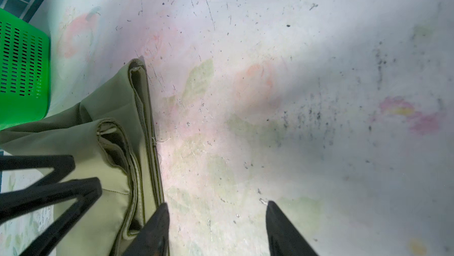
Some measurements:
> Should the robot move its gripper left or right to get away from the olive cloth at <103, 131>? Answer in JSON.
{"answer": "right"}
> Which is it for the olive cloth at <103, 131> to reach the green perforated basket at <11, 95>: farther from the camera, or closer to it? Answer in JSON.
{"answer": "farther"}
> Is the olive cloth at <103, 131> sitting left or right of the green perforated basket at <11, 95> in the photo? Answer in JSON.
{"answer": "right"}
